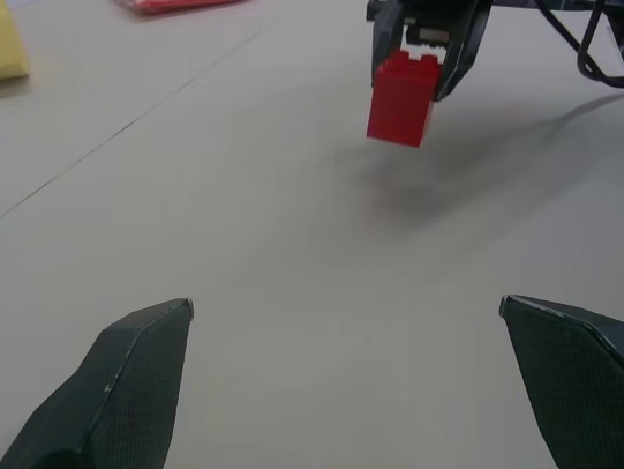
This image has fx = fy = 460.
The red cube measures 3.5 cm across.
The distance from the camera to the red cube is 26.0 cm.
